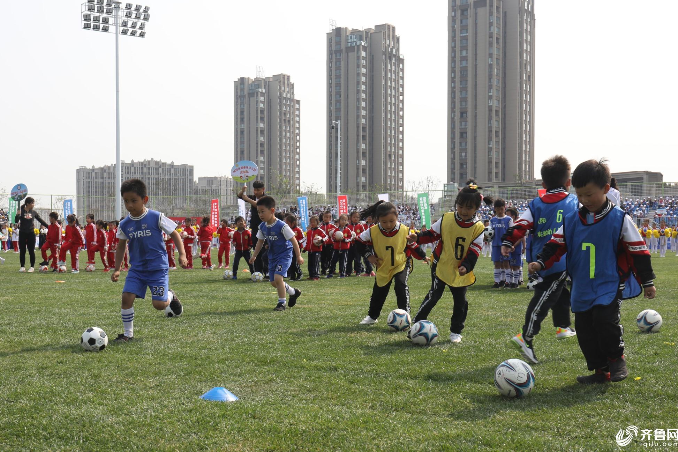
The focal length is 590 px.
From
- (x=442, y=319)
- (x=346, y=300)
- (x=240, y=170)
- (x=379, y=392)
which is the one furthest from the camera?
(x=240, y=170)

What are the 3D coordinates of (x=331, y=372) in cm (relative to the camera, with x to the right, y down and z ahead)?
(-6, 132, 529)

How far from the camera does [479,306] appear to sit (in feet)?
32.3

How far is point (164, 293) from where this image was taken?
704cm

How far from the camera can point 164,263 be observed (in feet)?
23.2

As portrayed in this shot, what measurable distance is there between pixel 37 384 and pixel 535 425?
3.94 meters

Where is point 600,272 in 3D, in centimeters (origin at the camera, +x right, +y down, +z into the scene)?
(208, 37, 465)

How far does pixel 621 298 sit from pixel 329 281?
11115mm

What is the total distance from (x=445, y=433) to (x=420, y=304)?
271 inches

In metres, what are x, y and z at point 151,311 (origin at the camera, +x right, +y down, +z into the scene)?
(-2.96, 1.34, 9.29)

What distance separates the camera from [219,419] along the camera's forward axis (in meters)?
3.90

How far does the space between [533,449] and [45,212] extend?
41.1 metres

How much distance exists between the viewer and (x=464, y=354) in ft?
19.7

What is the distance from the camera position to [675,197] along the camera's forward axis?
35519mm

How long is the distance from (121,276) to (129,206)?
10429 millimetres

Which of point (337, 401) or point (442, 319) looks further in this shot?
point (442, 319)

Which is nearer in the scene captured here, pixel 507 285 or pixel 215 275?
pixel 507 285

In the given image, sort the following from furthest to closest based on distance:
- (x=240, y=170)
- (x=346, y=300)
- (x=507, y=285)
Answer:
(x=240, y=170) > (x=507, y=285) > (x=346, y=300)

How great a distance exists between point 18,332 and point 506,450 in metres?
6.44

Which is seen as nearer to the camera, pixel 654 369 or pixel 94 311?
pixel 654 369

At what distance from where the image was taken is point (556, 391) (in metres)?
4.63

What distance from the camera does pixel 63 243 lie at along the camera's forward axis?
19562mm

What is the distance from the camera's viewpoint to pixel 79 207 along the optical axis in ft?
132
